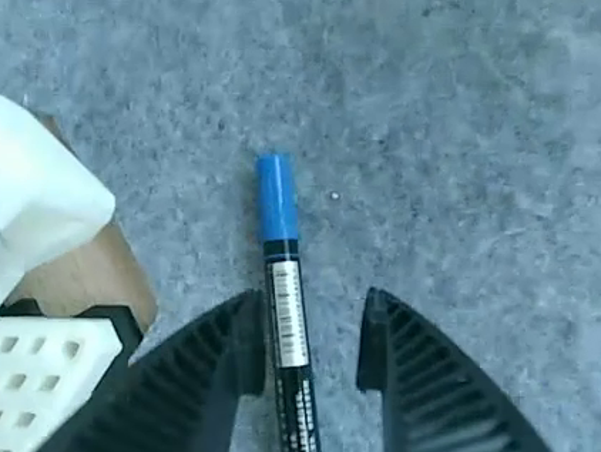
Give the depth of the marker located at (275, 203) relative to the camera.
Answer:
0.181 m.
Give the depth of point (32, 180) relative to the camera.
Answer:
0.130 m.
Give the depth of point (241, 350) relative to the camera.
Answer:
0.118 m.
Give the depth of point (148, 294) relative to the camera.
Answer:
0.192 m.
